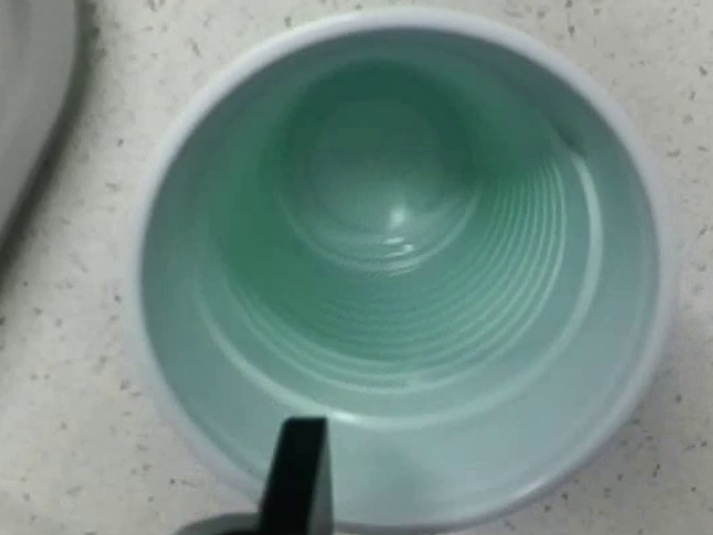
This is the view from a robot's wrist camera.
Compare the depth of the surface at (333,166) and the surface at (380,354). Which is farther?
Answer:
The surface at (333,166).
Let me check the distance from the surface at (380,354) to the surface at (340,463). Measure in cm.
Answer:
About 4.4 centimeters.
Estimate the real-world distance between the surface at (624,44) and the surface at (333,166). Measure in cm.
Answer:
About 8.7 centimeters.
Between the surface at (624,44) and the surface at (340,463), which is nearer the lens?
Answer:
The surface at (340,463).
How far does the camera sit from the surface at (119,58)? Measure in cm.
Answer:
About 27.2 centimeters.
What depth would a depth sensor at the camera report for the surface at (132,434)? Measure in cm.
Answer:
About 30.2 centimeters.
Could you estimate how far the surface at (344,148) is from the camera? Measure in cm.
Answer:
About 26.9 centimeters.
